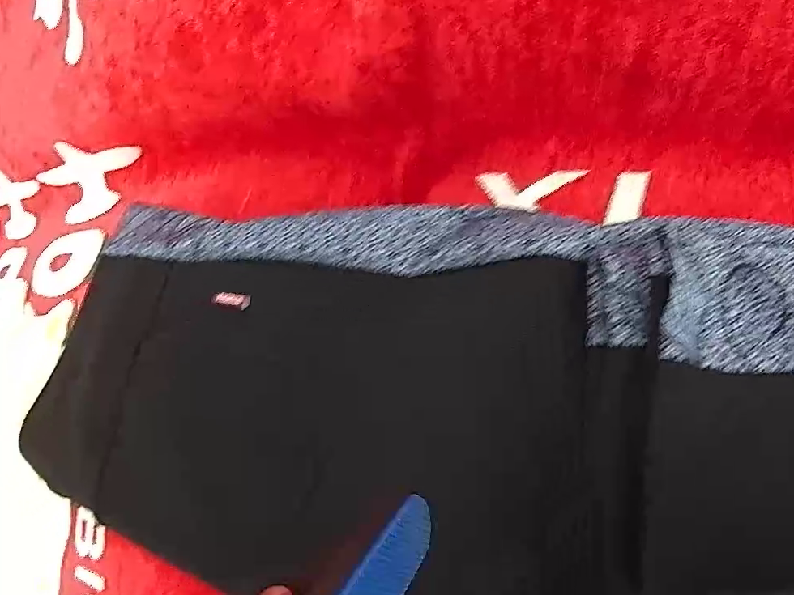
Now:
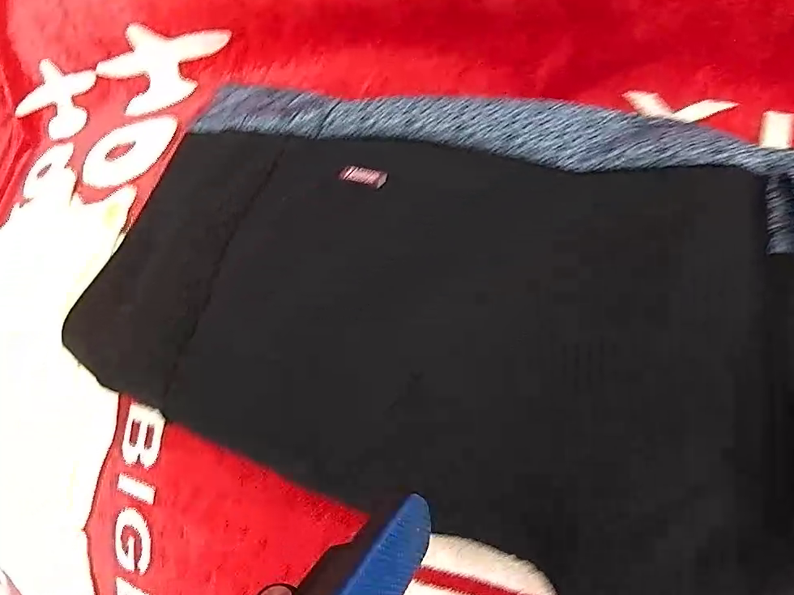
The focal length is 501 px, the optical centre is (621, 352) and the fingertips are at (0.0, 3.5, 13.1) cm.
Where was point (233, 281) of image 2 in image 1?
[142, 398]
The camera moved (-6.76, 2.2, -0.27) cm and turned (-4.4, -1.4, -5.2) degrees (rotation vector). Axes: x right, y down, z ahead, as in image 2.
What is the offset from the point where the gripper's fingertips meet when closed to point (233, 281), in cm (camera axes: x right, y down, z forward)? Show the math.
Match in image 1: (142, 398)
Lens distortion: too large to triangulate
Depth ≈ 18.4 cm
Right of the camera ≈ -18.5 cm
Down from the camera ≈ -3.4 cm
Offset = (right, down, depth) − fingertips = (-18.5, -3.4, 18.4) − (0.0, 3.5, 13.1) = (-18.5, -6.9, 5.3) cm
Would closing now pinch that exact spot? no
